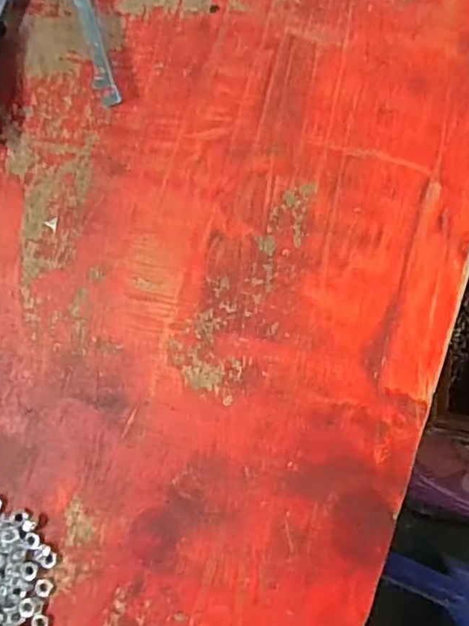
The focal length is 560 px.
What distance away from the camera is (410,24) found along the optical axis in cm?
28.1

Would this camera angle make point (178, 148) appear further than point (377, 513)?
Yes

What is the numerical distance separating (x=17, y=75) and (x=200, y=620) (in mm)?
285

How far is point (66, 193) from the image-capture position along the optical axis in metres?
0.291

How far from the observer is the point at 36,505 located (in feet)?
0.897

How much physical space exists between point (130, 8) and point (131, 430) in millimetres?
216

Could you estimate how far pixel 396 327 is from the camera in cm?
26.2

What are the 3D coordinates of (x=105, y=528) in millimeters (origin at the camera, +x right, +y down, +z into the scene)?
(-61, 102, 267)

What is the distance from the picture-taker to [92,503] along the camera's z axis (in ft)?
0.884

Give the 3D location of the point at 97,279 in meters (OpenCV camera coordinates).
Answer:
(-0.068, -0.016, 0.283)

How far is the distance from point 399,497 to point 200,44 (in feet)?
0.795

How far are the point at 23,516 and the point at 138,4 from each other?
0.863 ft

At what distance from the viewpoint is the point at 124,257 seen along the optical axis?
283mm

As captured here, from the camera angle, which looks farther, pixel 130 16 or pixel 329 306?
pixel 130 16

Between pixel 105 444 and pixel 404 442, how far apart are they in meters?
0.141

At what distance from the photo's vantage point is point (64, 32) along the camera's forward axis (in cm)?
30.4

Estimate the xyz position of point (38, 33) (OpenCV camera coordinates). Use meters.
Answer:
(-0.102, -0.146, 0.305)

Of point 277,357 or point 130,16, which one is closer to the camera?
point 277,357

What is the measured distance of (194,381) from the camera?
0.271 metres

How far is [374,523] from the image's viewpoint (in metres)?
0.251

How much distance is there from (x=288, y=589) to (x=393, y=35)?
10.67 inches
